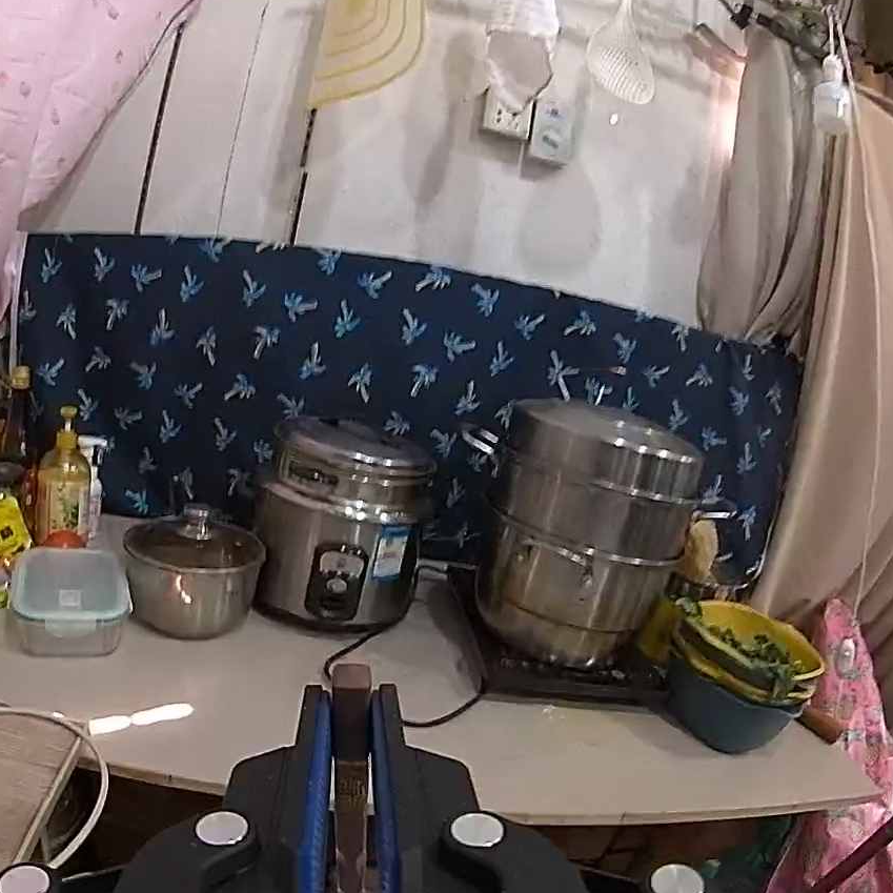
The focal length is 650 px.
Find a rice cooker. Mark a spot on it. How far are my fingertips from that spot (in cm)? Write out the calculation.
Where the fingertips would meet: pixel (349, 702), depth: about 13.1 cm
Rice cooker: pixel (345, 494), depth: about 82.1 cm
Forward = object depth - fingertip depth = 82.1 - 13.1 = 69.0 cm
Right of the fingertips: about -0.6 cm
Down from the fingertips: about -8.4 cm
Distance = sqrt(forward^2 + right^2 + down^2) = sqrt(69.0^2 + (-0.6)^2 + (-8.4)^2) = 69.5 cm
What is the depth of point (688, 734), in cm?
77.7
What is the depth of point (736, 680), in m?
0.698
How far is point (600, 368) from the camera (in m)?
1.033
